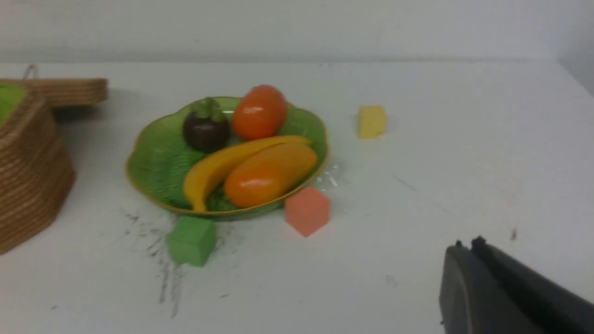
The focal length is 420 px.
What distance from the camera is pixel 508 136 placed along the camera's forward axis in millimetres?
604

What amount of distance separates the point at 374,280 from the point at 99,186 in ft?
1.219

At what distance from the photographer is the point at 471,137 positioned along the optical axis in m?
0.605

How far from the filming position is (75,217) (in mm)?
506

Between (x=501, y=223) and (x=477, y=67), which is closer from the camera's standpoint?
(x=501, y=223)

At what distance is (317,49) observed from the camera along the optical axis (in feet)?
2.657

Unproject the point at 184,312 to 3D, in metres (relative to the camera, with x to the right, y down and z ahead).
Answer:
(-0.115, 0.130, 0.398)

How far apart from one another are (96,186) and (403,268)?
39.7 cm

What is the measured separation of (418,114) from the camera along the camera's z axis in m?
0.656

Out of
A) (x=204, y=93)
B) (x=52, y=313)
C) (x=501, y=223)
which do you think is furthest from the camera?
(x=204, y=93)

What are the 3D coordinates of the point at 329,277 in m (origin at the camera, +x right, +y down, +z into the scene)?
(0.024, 0.103, 0.424)

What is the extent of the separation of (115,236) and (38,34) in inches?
22.27

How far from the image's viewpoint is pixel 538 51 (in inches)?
31.22

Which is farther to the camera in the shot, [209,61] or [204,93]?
[209,61]

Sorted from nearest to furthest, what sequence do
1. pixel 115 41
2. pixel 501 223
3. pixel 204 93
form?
pixel 501 223 < pixel 204 93 < pixel 115 41

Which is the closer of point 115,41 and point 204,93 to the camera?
point 204,93

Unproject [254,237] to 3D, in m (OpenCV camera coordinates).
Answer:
(-0.058, 0.070, 0.470)

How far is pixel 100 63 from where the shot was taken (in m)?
0.836

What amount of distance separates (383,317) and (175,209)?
23.8cm

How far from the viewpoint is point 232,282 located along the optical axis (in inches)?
16.68

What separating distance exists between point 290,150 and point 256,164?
0.052 m

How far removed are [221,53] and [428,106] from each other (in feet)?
1.346

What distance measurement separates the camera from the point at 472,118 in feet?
2.109
